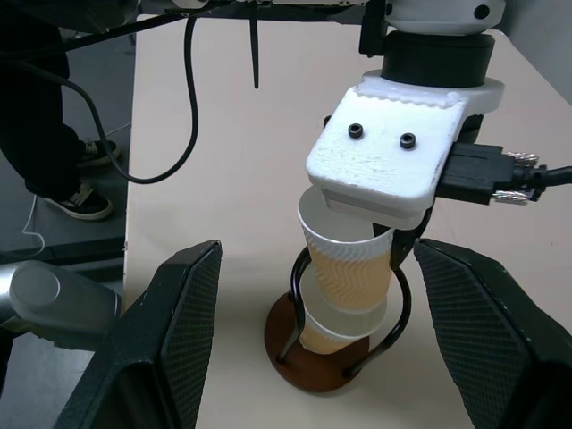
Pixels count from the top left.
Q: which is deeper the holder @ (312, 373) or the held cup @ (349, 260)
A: the holder
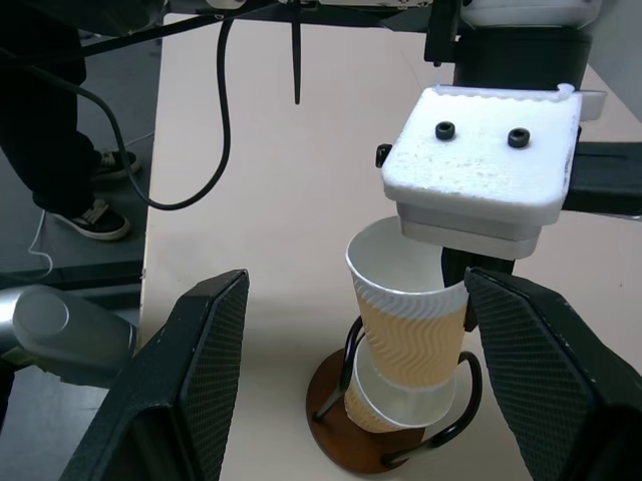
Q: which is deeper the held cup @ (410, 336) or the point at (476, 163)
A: the held cup @ (410, 336)
